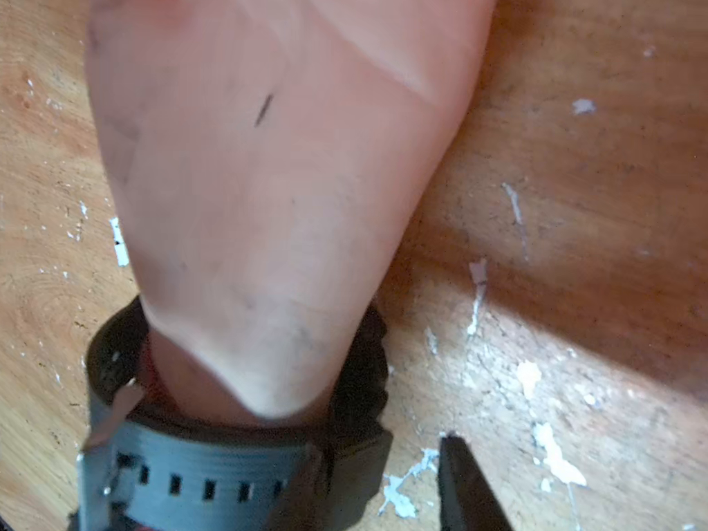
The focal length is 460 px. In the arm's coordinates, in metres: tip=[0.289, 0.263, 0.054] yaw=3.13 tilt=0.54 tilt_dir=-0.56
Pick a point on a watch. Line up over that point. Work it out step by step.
Watch: pixel (190, 478)
Where the gripper would land: (456, 366)
Gap right in the image ≈ -0.042 m
Gap up in the image ≈ -0.007 m
Image right, in the arm's axes = (cos(yaw), sin(yaw)) = (cos(3.13), sin(3.13)) = (-1.000, 0.012)
Image up, in the arm's axes = (-sin(yaw), cos(yaw)) = (-0.012, -1.000)
Move = gap right × image right + gap up × image up = -0.042 × (-1.000, 0.012) + (-0.007) × (-0.012, -1.000) = (0.042, 0.006) m
Goal = tip + move = (0.289, 0.263) + (0.042, 0.006) = (0.331, 0.269) m
Distance to move = √(0.042² + 0.006²) = 0.042 m
Lined up before moving (within 0.02 m)? 0.042 ≥ 0.02, so no
